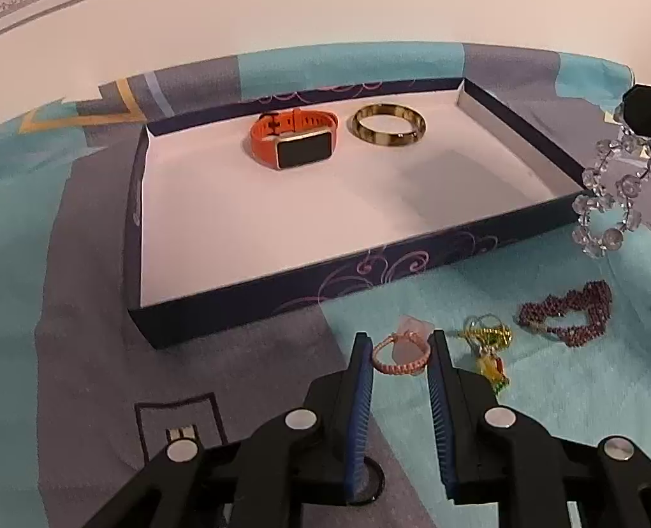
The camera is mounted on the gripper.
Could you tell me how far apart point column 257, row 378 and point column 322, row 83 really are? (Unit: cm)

30.5 cm.

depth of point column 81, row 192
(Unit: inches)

10.3 in.

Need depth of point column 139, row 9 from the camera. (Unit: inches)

11.0 in.

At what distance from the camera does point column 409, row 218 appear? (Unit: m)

0.239 m.

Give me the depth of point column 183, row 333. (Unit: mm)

178 mm.

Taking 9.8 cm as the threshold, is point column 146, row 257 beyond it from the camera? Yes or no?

Yes.

